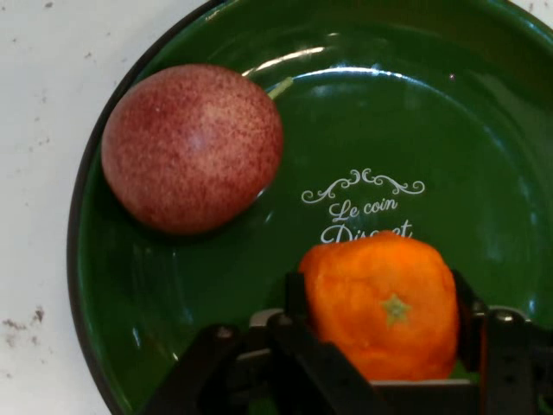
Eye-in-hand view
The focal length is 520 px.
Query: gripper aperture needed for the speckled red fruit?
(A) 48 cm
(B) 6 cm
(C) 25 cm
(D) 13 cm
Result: B
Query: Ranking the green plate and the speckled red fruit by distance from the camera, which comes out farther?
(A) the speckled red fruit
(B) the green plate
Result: B
